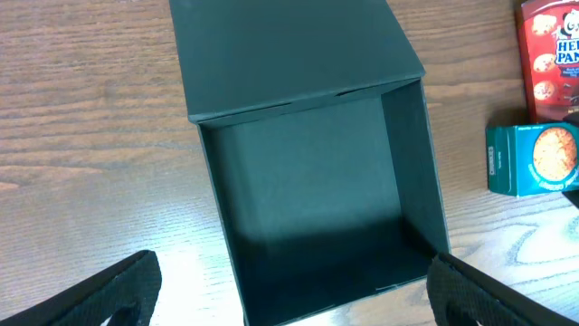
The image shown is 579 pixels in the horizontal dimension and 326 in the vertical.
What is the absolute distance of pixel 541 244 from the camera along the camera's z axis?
1.253 feet

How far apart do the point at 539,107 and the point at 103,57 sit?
0.481 metres

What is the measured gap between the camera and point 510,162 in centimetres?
32.1

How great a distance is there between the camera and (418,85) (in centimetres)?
25.8

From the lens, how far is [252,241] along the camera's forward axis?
31.3 cm

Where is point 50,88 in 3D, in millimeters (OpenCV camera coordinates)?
(-228, -71, 274)

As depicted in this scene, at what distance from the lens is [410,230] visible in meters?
0.326

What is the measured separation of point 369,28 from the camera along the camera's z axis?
0.883ft

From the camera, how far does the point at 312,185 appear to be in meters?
0.322

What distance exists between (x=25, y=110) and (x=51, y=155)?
1.83 inches

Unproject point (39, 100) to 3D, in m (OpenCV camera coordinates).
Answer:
(-0.238, -0.060, 0.273)

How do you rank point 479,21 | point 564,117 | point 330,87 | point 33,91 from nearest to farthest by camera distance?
point 330,87 → point 33,91 → point 564,117 → point 479,21

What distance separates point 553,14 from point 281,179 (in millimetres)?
344

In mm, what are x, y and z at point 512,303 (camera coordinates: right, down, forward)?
(47, 30, 62)

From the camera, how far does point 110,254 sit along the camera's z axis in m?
0.292

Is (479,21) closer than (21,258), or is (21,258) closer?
(21,258)

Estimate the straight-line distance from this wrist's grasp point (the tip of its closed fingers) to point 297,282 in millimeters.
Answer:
231

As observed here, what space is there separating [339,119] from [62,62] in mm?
277

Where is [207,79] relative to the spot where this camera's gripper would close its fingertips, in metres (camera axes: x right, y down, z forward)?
(-0.066, -0.101, 0.138)

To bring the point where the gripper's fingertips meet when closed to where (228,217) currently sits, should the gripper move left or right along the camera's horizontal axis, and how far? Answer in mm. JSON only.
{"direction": "left", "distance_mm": 64}

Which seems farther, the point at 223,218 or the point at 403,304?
the point at 403,304

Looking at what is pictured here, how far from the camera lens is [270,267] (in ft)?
1.043

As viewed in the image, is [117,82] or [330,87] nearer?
[330,87]

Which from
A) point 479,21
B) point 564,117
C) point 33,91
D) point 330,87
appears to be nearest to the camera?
point 330,87

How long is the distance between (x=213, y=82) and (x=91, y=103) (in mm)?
140

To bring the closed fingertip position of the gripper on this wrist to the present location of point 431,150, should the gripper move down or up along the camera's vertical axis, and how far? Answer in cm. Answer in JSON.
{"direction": "up", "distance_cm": 4.5}

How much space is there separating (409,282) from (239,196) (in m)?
0.182
